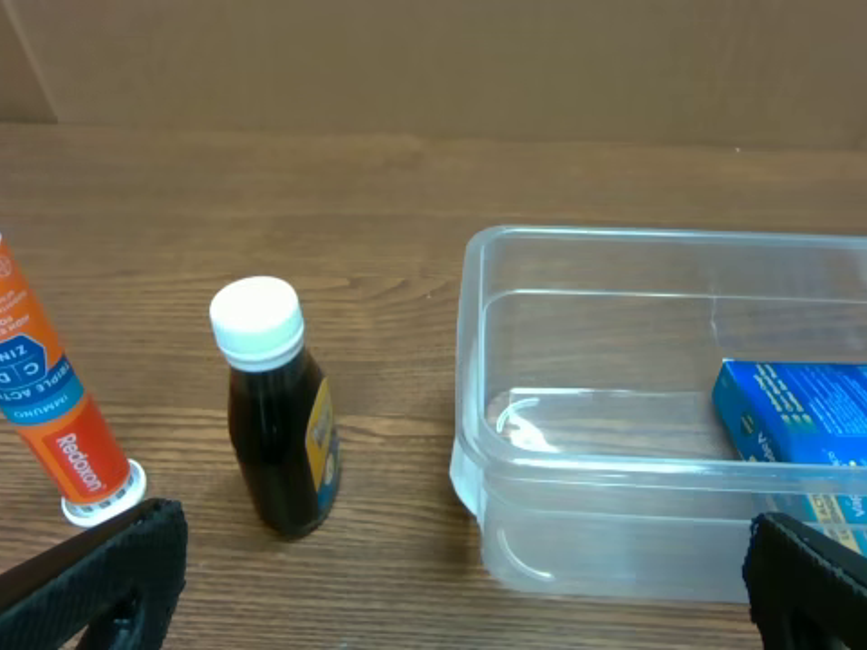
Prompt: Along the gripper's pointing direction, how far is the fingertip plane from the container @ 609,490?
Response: 6.9 centimetres

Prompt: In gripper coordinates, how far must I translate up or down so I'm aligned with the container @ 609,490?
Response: 5.2 centimetres down

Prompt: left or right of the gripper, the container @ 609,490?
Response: right

